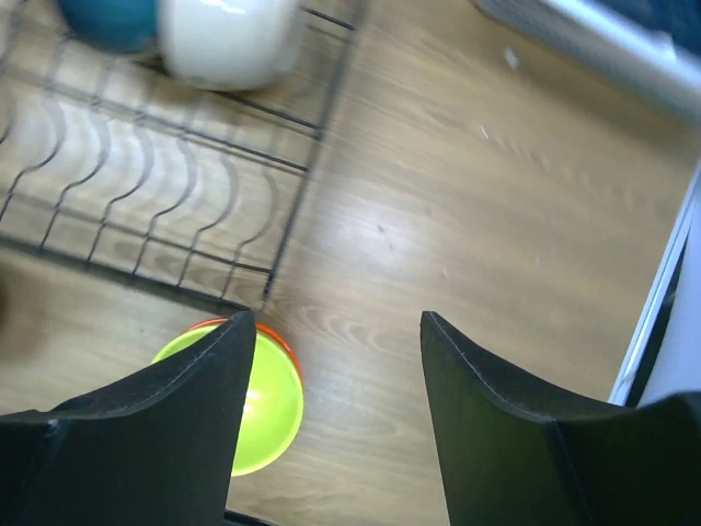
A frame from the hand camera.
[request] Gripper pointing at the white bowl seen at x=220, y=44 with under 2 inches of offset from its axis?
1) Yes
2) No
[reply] 2) No
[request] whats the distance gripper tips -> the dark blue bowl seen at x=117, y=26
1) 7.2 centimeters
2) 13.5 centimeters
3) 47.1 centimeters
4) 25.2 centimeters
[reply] 4) 25.2 centimeters
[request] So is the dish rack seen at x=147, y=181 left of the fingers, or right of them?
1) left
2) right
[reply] 1) left
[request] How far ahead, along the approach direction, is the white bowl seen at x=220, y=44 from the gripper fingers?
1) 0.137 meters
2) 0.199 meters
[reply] 2) 0.199 meters
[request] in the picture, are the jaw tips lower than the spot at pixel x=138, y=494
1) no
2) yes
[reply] 1) no
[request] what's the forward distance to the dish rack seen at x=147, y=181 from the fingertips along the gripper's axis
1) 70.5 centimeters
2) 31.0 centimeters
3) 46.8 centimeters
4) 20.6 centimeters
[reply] 4) 20.6 centimeters
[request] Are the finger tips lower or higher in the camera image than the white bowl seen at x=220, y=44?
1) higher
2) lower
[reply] 2) lower
